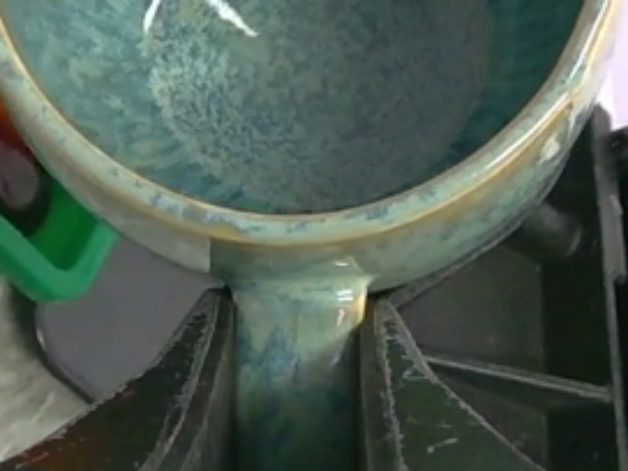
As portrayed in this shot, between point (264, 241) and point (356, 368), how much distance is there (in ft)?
0.065

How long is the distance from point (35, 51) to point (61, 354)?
31.4 centimetres

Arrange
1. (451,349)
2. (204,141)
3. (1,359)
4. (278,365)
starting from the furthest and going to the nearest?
(1,359) > (451,349) > (204,141) > (278,365)

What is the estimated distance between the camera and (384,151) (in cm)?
15.7

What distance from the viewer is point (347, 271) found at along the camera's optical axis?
12.4 cm

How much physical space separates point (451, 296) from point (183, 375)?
9.0 centimetres

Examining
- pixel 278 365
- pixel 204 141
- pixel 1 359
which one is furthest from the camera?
pixel 1 359

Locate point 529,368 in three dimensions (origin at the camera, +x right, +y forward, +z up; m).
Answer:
(0.047, 0.194, -0.028)

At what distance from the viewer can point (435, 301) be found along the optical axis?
0.181 metres

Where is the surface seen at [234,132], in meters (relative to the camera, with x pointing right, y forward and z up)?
(-0.014, 0.158, 0.018)

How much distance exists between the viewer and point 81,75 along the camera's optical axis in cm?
14.5

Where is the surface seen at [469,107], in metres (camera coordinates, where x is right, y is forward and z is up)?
(0.027, 0.156, 0.022)

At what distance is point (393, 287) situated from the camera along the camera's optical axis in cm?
14.5

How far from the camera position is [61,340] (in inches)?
16.88

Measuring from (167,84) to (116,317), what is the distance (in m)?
0.318

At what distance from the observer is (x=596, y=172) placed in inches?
8.11

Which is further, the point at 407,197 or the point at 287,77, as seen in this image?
the point at 287,77

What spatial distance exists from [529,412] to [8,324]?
282 mm

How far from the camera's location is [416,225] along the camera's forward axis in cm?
11.7

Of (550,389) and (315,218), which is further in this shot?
(550,389)

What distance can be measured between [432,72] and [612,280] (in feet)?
0.237

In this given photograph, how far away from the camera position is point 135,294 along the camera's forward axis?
474 millimetres

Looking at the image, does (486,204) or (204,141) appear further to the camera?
(204,141)
